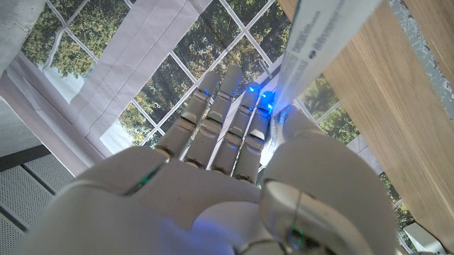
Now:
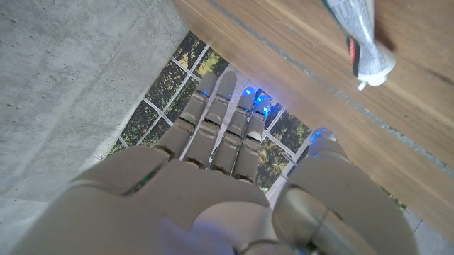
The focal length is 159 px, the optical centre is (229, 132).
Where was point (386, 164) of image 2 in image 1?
[366, 78]
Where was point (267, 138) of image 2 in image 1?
[245, 37]
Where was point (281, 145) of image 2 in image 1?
[259, 50]
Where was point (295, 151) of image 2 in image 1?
[273, 60]
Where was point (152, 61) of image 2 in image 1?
out of view
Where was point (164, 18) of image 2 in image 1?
out of view
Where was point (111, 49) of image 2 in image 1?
out of view
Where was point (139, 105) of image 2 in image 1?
out of view
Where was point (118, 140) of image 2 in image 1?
[46, 5]
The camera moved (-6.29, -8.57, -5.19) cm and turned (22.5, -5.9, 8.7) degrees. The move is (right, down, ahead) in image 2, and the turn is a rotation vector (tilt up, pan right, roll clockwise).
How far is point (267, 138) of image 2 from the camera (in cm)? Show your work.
Match in image 1: (245, 37)
Lens distortion: small, but non-square pixels can throw off triangulation
Depth by eye ≈ 56.3 cm
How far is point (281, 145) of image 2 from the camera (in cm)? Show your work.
Match in image 1: (259, 50)
Lens distortion: small, but non-square pixels can throw off triangulation
Depth by eye ≈ 55.1 cm
